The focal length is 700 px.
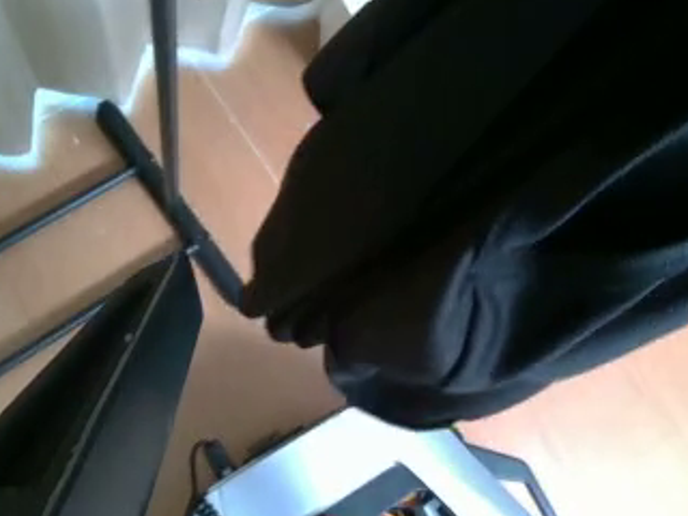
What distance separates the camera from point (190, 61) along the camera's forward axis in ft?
4.319

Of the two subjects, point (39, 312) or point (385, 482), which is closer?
point (385, 482)

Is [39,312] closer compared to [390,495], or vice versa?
[390,495]

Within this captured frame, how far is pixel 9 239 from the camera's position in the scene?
1.173 meters

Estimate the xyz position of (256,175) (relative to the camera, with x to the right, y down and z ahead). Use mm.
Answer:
(-151, -147, 1297)

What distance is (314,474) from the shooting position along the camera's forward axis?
929 millimetres

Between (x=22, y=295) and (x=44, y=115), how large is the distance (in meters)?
0.308

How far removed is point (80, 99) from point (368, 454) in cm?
76.9

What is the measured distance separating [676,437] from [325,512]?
30.59 inches

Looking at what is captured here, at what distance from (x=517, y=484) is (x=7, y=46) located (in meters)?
0.950

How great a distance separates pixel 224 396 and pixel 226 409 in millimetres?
22

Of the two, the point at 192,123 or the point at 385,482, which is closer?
the point at 385,482

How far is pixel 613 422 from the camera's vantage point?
129.5cm

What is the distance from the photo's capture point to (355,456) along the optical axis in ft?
3.103

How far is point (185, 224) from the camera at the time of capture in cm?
122.0

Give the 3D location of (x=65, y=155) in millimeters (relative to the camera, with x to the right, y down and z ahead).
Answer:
(-460, -169, 1240)

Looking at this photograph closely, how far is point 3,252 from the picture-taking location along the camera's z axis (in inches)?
46.19

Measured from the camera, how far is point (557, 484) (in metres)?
1.237

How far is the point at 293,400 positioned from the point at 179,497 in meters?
0.235

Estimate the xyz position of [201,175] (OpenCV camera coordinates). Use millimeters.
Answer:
(-244, -143, 1274)

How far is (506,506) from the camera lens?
97.5 centimetres
